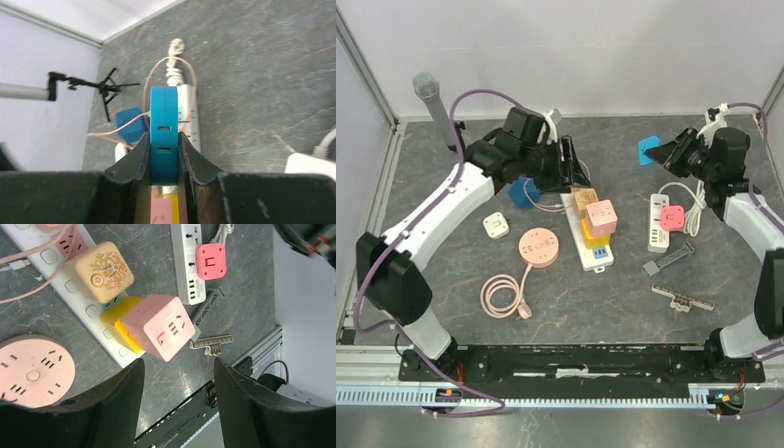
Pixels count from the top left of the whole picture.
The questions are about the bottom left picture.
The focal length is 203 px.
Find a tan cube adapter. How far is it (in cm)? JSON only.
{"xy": [103, 276], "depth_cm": 23.4}
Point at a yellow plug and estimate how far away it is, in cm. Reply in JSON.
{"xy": [119, 314], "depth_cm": 26.9}
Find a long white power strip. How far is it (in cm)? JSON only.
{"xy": [89, 310], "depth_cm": 28.7}
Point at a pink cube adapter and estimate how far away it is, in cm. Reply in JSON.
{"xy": [159, 323], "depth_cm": 22.7}
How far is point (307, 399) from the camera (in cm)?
43.7
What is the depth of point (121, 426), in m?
0.091
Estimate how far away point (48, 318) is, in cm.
28.4
